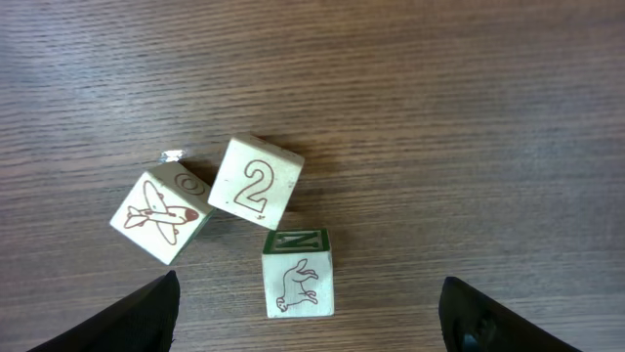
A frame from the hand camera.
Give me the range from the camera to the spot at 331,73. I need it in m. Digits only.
0.148

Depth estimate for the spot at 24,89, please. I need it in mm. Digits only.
149

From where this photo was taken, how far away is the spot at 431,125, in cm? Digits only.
15.2

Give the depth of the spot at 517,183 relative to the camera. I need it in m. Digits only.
0.157

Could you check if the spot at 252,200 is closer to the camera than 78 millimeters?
No.

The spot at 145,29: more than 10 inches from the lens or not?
No.

